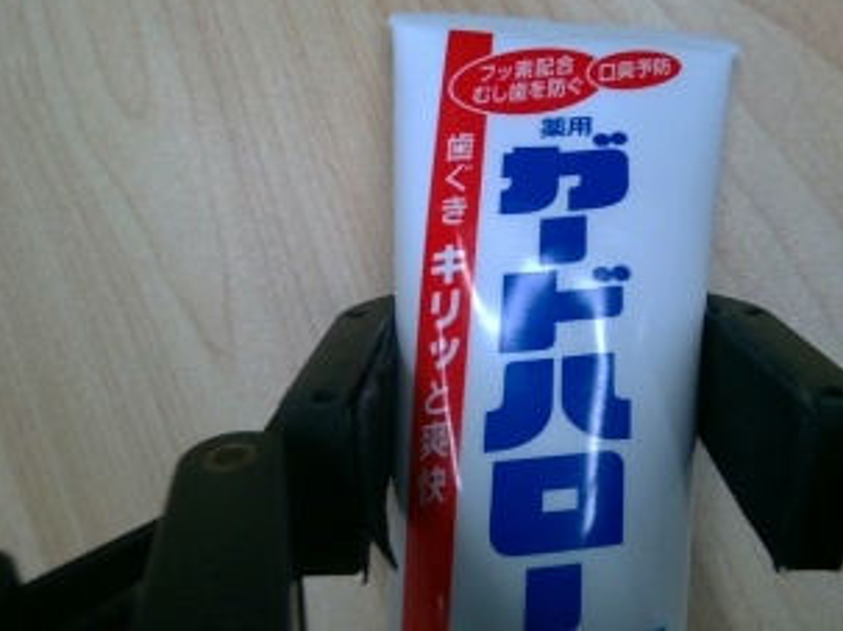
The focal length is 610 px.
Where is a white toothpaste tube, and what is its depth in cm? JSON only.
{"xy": [563, 309], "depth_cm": 8.0}
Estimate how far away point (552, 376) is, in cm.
7.9
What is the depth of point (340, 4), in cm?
11.5
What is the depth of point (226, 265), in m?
0.11
